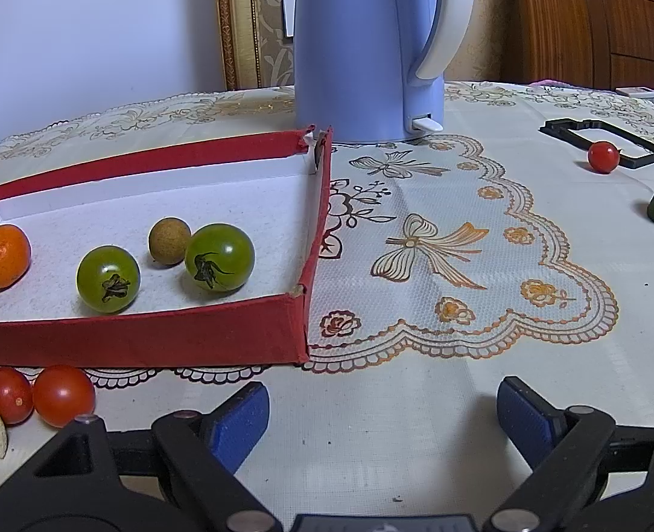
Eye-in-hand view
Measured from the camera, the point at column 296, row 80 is 40.1 cm away.
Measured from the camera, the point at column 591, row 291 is 19.4 cm away.
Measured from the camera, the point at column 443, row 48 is 31.3 cm away.
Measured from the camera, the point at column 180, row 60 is 87.4 cm away.
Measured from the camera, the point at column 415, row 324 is 19.0 cm away.
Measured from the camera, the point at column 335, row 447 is 14.2 cm away.
